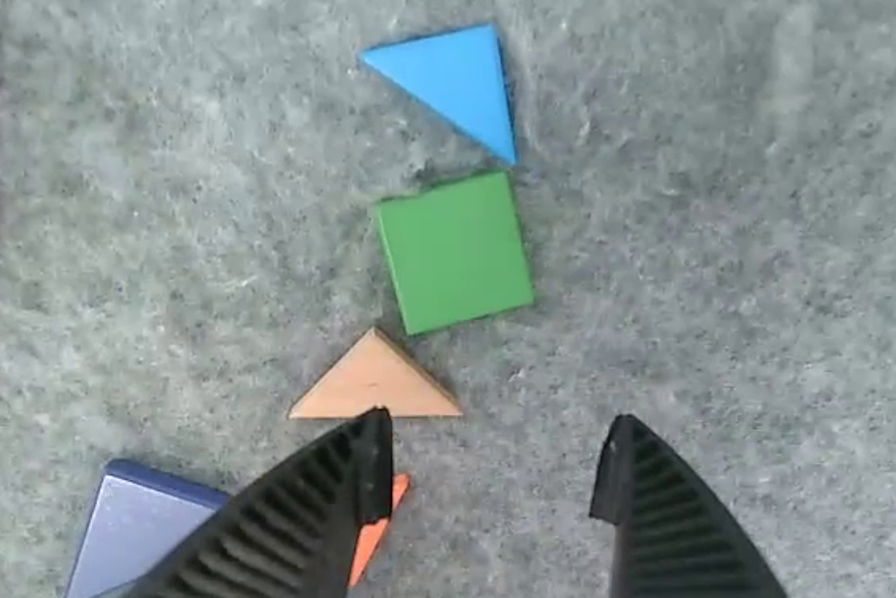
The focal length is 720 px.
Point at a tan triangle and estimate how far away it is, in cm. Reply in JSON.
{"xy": [378, 384], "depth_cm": 20.3}
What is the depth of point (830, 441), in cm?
22.2
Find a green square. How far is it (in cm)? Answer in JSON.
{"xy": [453, 252], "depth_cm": 19.2}
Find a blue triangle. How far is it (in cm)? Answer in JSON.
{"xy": [453, 78], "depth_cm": 18.2}
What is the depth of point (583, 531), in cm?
22.4
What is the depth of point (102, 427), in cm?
20.6
